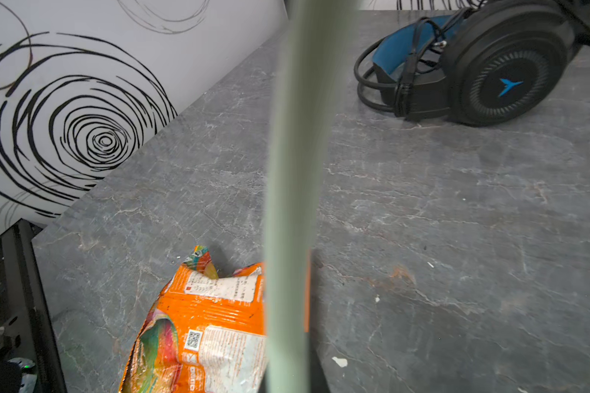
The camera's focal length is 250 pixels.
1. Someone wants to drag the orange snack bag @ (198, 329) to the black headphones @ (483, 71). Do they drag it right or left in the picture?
right
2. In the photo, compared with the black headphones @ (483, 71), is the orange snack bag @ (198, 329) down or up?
down
